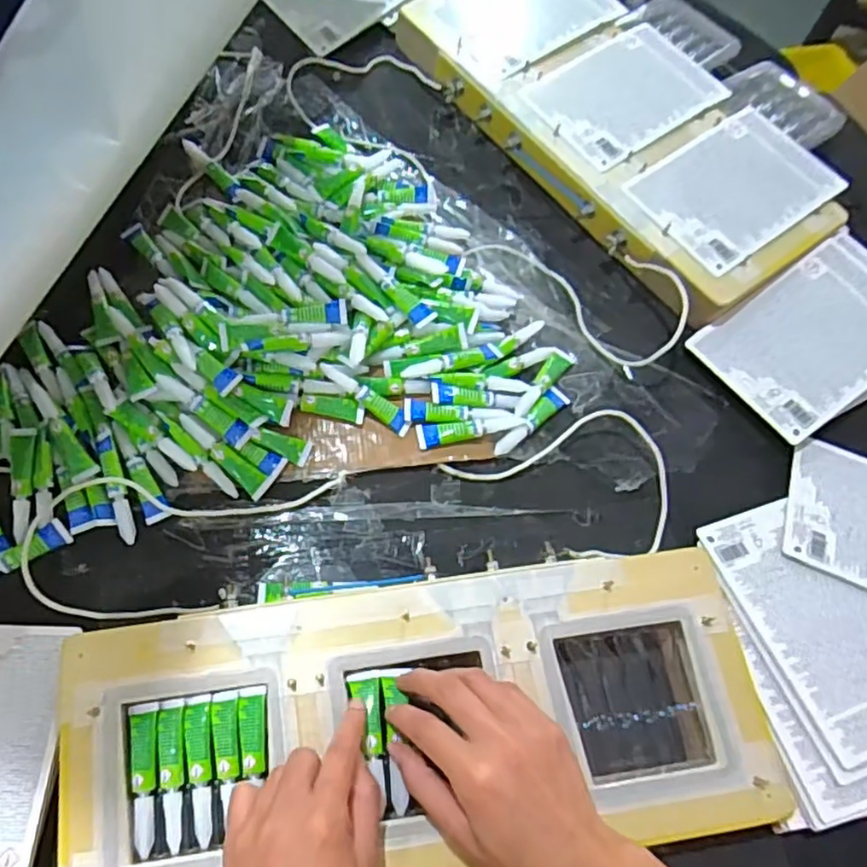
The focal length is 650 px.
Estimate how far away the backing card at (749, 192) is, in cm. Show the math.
Endpoints: (666, 237), (797, 142)
True size ≈ 14.1 cm
Size in the image = √((797 − 666)² + (237 − 142)²) = 162 px
Distance = focal length × true size / size in the image = 650 × 14.1 / 162 = 56.6 cm
